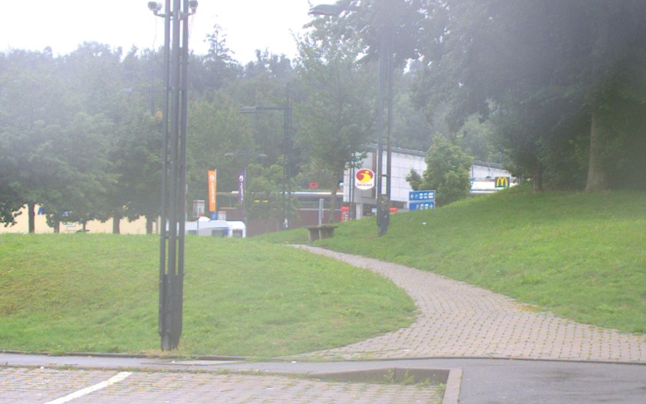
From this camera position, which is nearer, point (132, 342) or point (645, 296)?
point (132, 342)

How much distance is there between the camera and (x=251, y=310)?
25.6 m

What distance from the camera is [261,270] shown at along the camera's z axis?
2797cm

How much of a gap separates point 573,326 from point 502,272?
9.58m

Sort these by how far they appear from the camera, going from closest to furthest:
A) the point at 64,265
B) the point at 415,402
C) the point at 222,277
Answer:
1. the point at 415,402
2. the point at 222,277
3. the point at 64,265

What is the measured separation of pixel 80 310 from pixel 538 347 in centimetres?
777

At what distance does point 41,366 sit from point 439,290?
982 cm

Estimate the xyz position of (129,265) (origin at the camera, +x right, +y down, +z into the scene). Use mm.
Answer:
(-2764, 900, 28803)

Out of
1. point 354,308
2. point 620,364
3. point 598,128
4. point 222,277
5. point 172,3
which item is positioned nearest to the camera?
point 620,364

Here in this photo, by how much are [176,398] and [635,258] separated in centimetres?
1346

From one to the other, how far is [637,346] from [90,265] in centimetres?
1012

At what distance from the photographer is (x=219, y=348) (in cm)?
2317

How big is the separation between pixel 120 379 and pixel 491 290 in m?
11.0

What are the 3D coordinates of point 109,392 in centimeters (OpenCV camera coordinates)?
(-200, 177, 1897)

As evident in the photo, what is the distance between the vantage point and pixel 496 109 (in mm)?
49289

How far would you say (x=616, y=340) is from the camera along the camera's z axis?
879 inches

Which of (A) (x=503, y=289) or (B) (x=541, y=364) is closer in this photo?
(B) (x=541, y=364)

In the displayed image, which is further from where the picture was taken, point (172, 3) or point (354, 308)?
point (354, 308)

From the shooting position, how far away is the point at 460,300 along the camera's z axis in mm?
28198

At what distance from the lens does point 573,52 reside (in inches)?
2043

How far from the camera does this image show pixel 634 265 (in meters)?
29.8

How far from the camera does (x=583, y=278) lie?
97.7ft

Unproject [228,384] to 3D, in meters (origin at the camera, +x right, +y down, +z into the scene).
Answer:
(-0.91, 1.74, 19.46)
